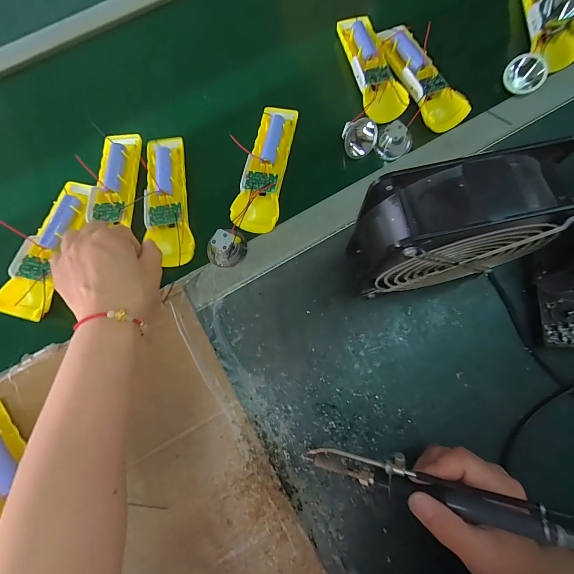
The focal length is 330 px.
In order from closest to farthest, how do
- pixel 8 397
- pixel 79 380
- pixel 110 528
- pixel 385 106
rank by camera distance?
pixel 110 528
pixel 79 380
pixel 8 397
pixel 385 106

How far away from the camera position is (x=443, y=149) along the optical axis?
1.168 feet

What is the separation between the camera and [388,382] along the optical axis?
32.0cm

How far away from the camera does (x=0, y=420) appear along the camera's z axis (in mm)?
309

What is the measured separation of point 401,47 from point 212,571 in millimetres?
554

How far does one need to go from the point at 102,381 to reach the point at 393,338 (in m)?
0.26

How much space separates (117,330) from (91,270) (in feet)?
0.18

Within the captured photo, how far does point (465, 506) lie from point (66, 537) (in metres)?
0.25

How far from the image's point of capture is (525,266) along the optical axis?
1.063 ft

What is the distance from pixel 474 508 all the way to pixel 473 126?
350 mm

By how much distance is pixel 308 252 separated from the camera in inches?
13.98

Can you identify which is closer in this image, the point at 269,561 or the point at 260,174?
the point at 269,561

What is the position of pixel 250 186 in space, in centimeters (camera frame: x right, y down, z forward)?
(-3.9, -10.8, 35.5)

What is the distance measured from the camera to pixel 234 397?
1.037 ft

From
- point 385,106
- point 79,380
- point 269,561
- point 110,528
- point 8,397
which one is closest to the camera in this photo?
point 110,528

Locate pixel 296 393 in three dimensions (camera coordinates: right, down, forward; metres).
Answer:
(0.009, 0.104, 0.323)

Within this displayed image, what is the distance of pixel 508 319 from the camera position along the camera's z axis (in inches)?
12.97

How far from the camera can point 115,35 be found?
493 mm

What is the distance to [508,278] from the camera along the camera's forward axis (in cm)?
33.1

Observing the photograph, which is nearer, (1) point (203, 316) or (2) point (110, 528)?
(2) point (110, 528)

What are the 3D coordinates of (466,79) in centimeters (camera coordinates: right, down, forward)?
(24.3, -28.2, 44.6)

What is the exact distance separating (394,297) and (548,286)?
0.481ft

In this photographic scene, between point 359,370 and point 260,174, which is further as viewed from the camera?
point 260,174
